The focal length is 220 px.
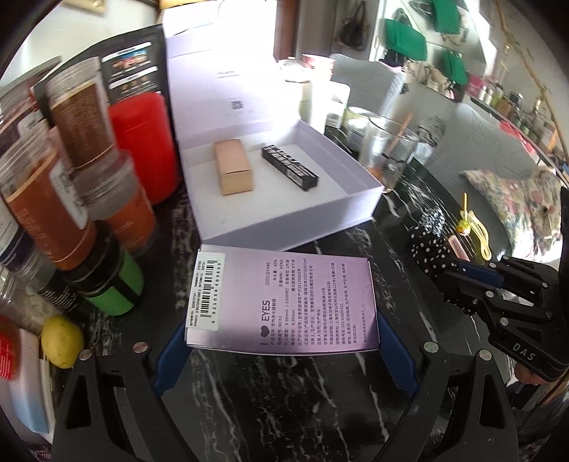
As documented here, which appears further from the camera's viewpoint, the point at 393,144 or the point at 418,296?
the point at 393,144

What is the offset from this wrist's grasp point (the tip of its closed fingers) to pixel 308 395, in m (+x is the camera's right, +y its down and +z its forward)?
(0.022, 0.099, 0.023)

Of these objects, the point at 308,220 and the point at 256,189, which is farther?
the point at 256,189

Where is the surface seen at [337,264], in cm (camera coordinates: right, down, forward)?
(2.8, 1.2, 10.9)

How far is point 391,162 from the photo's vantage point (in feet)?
0.909

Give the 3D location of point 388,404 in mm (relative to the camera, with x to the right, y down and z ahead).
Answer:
(100, 155, 145)

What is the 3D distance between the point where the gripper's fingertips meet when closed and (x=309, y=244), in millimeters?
132

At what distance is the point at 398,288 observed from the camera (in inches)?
8.88

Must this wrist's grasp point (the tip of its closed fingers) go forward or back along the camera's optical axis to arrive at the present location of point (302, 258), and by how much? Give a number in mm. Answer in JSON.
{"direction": "back", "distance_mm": 23}

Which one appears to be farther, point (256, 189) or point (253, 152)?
point (253, 152)

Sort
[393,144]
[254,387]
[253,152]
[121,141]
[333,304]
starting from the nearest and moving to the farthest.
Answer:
[333,304] < [254,387] < [121,141] < [393,144] < [253,152]

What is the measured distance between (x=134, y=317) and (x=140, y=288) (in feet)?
0.106

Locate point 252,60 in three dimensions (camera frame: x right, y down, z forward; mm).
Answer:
(-63, -369, 332)

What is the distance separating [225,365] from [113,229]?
17.4 cm

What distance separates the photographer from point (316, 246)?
0.255m

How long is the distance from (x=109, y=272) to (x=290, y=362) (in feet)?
0.587

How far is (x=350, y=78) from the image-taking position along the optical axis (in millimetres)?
664

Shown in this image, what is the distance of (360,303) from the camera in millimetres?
100

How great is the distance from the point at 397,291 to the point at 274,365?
157 millimetres

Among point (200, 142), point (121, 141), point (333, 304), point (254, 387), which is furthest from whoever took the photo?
point (200, 142)

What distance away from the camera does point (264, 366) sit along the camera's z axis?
0.553ft

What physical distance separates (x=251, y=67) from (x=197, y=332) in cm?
45.8

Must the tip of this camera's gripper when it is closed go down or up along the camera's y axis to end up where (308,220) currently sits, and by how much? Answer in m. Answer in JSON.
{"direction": "up", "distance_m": 0.056}

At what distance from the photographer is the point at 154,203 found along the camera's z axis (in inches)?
10.60

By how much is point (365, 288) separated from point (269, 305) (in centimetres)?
5.0

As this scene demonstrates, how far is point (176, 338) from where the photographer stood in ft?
0.248

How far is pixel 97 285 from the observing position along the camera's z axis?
13.5cm
